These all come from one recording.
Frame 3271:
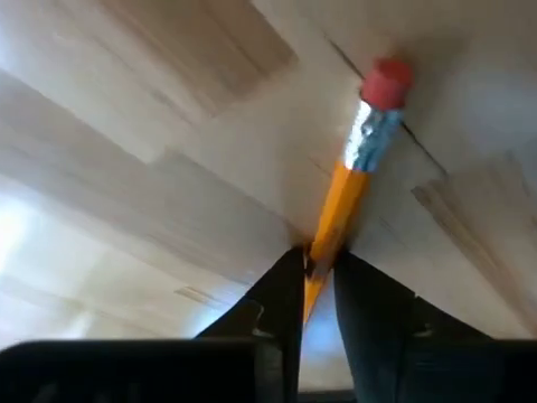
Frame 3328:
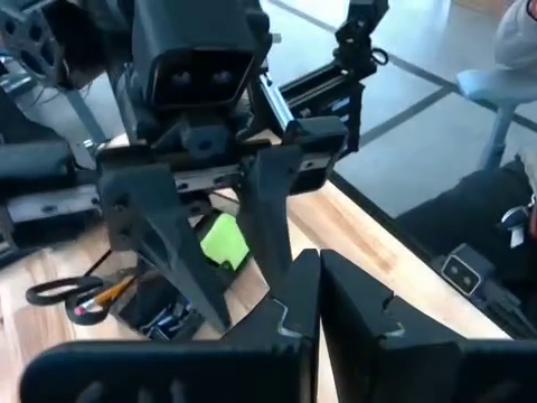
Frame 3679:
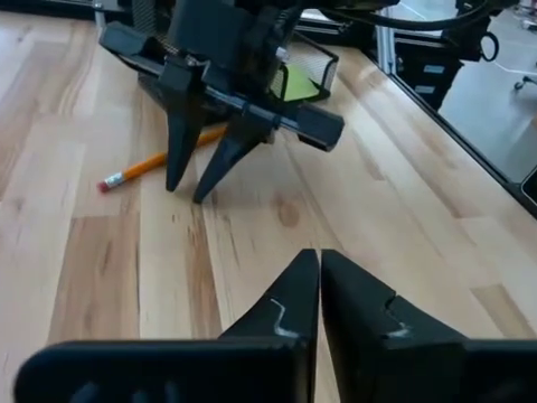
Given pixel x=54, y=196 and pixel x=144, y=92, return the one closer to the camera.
pixel x=54, y=196
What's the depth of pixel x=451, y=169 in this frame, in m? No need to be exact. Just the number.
0.38
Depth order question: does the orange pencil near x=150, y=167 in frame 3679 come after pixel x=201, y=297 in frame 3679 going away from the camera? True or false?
True
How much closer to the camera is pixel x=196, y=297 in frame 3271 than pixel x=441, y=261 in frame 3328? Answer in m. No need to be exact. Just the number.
0.32
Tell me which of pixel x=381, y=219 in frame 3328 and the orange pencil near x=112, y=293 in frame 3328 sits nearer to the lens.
orange pencil near x=112, y=293 in frame 3328
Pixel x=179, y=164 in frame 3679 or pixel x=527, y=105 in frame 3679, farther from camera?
pixel x=527, y=105 in frame 3679
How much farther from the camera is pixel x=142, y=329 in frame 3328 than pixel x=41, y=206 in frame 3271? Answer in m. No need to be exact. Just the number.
0.34
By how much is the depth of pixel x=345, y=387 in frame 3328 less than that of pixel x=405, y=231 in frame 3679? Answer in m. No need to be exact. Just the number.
0.22
